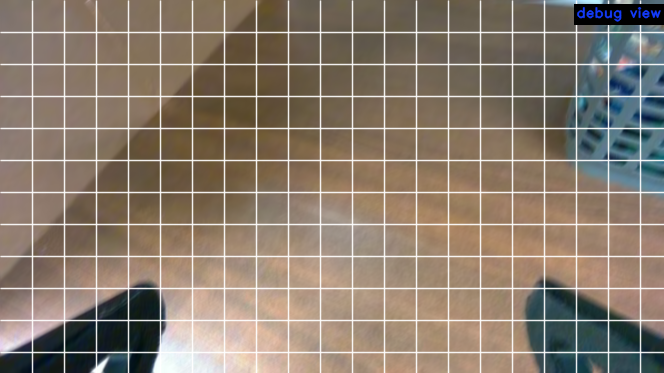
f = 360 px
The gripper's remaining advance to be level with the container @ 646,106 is 9.3 inches.
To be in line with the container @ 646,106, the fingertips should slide 10.2 inches right.
